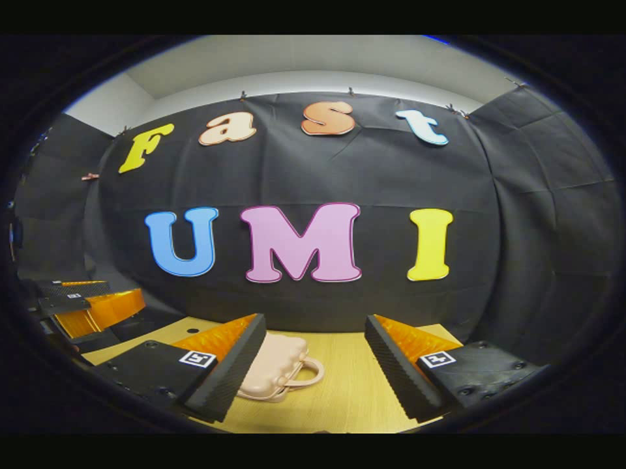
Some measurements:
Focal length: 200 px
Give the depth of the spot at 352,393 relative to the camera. Approx. 32.9 cm.
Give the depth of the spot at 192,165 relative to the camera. Approx. 58.8 cm.
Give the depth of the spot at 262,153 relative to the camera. Approx. 60.9 cm.
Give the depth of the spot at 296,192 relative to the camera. Approx. 60.4 cm.
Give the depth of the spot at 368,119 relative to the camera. Approx. 57.8 cm.
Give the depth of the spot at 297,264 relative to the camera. Approx. 61.2 cm.
